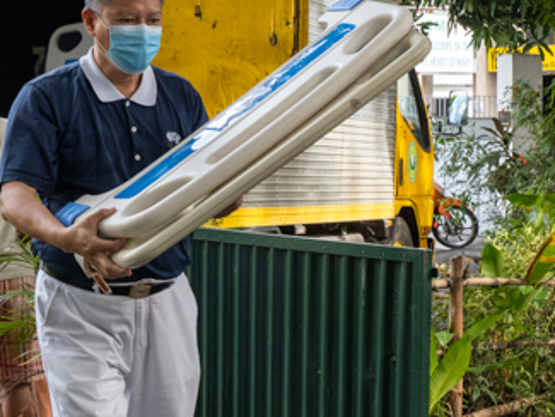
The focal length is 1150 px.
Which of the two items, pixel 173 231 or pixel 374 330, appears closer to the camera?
pixel 173 231

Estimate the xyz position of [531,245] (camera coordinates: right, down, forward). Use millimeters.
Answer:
(1575, 228, 7231)

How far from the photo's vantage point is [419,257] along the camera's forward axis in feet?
12.0

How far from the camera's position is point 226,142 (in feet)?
8.93

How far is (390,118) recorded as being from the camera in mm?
7487

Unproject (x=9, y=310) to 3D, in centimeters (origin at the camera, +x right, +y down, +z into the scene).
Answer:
(-114, 43, 484)

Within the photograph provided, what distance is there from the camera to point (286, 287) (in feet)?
13.4

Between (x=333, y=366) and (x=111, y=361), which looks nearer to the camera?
(x=111, y=361)

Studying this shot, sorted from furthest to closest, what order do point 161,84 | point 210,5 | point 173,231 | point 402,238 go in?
point 402,238, point 210,5, point 161,84, point 173,231

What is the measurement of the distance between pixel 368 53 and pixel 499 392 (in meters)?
3.40

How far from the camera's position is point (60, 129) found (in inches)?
117

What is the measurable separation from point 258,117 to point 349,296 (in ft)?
4.19

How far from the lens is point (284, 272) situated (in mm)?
4083

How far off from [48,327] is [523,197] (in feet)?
17.9

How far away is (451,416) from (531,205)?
3175 millimetres

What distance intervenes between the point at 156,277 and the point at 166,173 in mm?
418

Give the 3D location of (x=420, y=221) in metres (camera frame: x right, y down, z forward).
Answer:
(1.18, 0.11, 9.54)

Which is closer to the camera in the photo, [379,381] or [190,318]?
[190,318]

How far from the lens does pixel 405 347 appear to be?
372 cm

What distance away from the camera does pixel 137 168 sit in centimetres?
305

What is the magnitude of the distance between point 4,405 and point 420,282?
2.01 metres

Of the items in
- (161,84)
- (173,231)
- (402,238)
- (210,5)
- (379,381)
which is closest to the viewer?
(173,231)

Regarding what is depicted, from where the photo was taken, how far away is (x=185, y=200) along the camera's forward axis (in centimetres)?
262
